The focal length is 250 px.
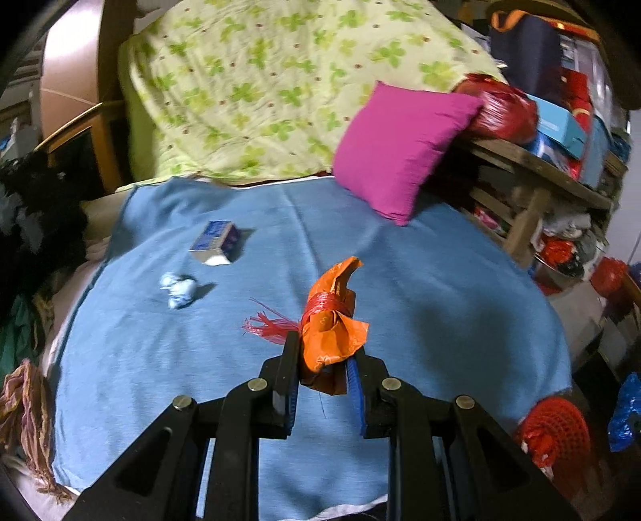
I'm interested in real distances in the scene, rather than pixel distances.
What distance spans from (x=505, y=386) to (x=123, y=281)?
68.6cm

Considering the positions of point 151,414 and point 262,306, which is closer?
point 151,414

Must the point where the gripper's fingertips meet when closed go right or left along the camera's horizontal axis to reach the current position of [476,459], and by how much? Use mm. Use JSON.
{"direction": "right", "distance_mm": 42}

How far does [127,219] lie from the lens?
1.691 ft

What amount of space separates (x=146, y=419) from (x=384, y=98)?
0.84 m

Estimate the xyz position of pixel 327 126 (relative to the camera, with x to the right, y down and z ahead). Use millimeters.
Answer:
(33, -589, 843)

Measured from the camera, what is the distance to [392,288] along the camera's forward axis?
14.73 inches

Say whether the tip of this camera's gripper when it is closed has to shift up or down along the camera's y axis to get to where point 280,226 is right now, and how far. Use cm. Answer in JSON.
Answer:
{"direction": "up", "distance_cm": 13.7}

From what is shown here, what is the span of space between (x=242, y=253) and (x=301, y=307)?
7.03 inches

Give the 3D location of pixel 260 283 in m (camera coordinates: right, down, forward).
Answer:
(-0.093, 0.014, 0.379)

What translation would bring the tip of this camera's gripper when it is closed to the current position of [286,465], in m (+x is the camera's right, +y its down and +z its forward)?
(-0.031, 0.148, 0.052)

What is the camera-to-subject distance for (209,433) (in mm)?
65

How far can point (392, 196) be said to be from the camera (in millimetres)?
514

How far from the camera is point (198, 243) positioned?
40.5 centimetres

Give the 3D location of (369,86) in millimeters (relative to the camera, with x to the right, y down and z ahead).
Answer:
(167, -635, 636)

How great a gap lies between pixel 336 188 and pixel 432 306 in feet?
1.60

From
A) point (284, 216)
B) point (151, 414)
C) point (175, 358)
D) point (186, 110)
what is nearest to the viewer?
point (151, 414)

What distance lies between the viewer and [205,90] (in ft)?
2.25

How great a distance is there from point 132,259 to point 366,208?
0.57 metres

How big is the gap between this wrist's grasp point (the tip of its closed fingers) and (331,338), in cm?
3.2

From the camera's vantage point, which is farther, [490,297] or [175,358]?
[490,297]

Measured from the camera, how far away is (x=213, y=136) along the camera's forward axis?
73.9 cm

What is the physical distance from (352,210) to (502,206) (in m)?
0.52

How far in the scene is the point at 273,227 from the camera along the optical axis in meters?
0.51

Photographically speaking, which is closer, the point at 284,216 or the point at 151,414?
the point at 151,414

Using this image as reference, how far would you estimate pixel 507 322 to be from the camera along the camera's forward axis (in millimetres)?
317

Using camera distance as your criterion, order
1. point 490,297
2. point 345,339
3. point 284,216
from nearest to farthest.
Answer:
point 345,339 < point 490,297 < point 284,216
